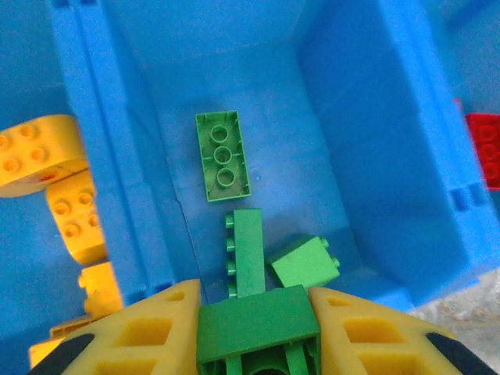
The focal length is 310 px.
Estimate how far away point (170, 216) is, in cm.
16.8
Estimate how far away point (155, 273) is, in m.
0.123
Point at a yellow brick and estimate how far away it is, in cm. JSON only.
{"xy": [42, 151], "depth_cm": 18.5}
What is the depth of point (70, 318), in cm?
21.4
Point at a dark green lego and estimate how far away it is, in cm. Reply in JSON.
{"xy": [251, 335], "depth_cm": 6.9}
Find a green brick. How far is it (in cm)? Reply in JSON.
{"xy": [219, 132], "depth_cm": 22.9}
